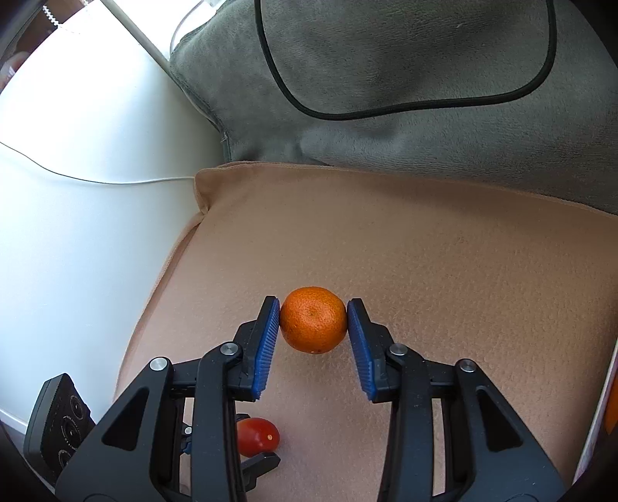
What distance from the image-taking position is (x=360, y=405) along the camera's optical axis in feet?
0.373

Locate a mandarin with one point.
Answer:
(313, 319)

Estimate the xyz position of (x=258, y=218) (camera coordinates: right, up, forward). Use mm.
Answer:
(-54, 26, 239)

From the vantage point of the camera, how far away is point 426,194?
6.19 inches

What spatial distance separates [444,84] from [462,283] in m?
0.114

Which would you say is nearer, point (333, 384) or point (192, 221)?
point (333, 384)

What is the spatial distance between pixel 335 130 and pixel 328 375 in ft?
0.594

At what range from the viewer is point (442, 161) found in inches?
4.93

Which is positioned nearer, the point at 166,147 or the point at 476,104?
the point at 476,104

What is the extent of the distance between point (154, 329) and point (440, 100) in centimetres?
34.0

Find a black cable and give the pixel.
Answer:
[286, 93]

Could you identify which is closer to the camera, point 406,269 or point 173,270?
point 406,269

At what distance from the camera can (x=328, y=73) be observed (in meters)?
0.121

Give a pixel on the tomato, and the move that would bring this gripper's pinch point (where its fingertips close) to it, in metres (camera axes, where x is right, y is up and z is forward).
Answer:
(257, 436), offset (-0.034, -0.082, -0.022)

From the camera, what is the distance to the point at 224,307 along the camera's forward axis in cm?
20.2

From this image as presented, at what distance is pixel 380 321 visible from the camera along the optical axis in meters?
0.136

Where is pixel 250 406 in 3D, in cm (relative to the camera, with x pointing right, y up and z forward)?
(-4.5, -12.0, 14.2)

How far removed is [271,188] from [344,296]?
14.9cm

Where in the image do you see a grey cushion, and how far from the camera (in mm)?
(386,97), 119 mm

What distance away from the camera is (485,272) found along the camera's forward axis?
115 millimetres

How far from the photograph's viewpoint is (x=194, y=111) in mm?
250
